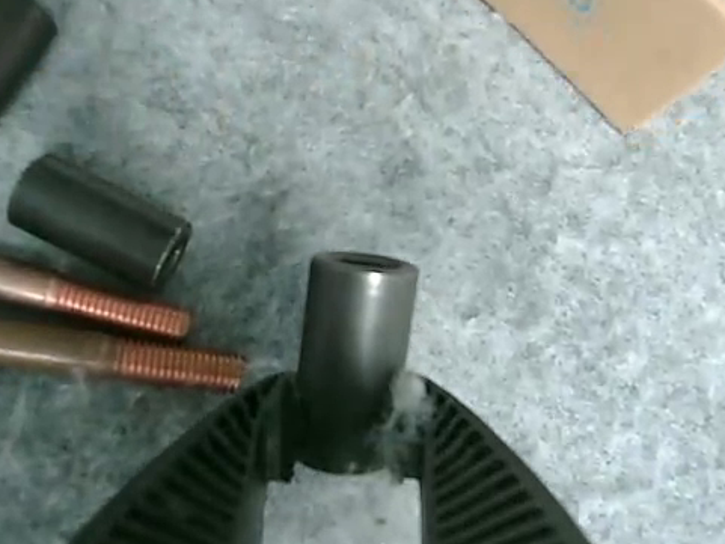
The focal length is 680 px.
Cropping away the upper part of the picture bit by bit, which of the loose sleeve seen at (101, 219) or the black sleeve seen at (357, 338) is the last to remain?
the black sleeve
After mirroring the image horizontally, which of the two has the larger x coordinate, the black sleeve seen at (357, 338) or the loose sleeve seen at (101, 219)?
the loose sleeve
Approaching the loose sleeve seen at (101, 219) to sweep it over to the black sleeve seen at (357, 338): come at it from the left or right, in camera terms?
left
